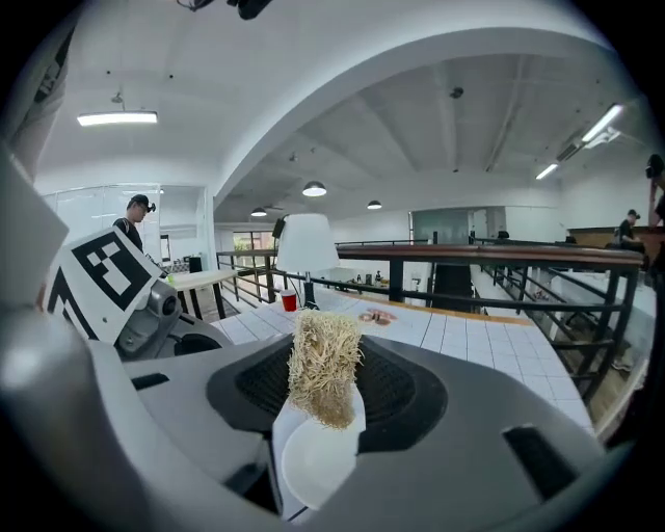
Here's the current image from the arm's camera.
depth to the point at (x=297, y=266) (metres): 0.43
the point at (x=403, y=171) depth value (metres): 4.19
range offset the point at (x=315, y=173) behind the point at (x=217, y=179) (metres): 1.66
viewer distance to the point at (x=273, y=161) (metres): 3.36
the point at (x=292, y=245) camera distance (metres): 0.44
the point at (x=344, y=134) distance to camera (metres): 2.69
distance the point at (x=273, y=161) to the point at (x=403, y=171) (metres): 3.74
d(the point at (x=344, y=134), the point at (x=315, y=173)) (metres): 1.61
